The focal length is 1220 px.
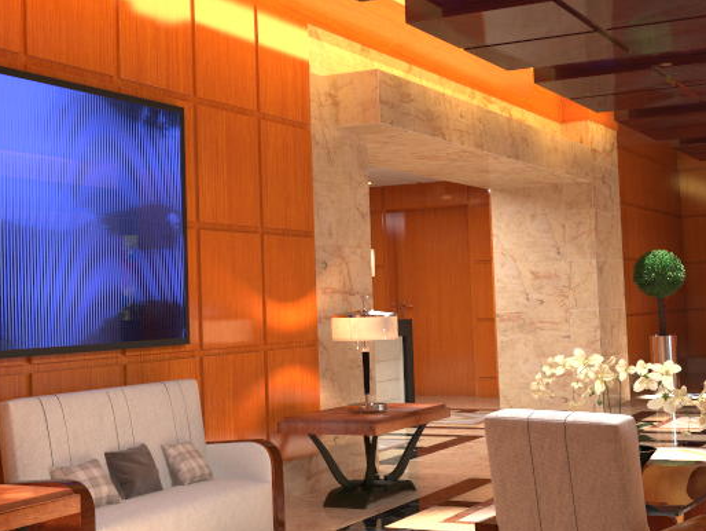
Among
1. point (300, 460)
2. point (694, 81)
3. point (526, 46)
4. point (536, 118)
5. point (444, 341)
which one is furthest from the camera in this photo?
point (444, 341)

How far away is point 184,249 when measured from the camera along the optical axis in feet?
24.2

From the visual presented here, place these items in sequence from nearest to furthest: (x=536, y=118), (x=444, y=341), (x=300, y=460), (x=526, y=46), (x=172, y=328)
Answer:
(x=172, y=328) → (x=300, y=460) → (x=526, y=46) → (x=536, y=118) → (x=444, y=341)

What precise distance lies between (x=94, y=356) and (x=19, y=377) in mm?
605

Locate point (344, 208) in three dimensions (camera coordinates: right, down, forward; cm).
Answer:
(-7, -45, 961)

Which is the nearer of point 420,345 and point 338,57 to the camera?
point 338,57

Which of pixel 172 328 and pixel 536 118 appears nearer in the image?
pixel 172 328

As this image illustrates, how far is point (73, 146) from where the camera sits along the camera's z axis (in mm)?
6465

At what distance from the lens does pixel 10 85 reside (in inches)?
238

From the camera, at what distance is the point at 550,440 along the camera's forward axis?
4.06 m

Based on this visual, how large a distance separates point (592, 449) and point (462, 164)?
8.73m

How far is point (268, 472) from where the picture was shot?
6875mm

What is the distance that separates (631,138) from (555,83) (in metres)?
7.65

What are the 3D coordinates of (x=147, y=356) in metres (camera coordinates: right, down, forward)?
(-1.21, 0.54, 7.12)

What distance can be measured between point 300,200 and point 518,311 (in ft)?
23.0

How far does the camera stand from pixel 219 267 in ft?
25.7

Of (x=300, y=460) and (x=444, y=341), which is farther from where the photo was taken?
(x=444, y=341)

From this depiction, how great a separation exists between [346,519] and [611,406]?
8074 mm

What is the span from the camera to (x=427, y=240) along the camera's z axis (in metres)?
17.7

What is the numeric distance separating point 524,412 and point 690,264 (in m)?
17.8

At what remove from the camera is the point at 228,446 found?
22.9 ft

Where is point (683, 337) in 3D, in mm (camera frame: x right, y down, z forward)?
(5558, 1205, 20896)

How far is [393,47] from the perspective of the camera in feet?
34.7
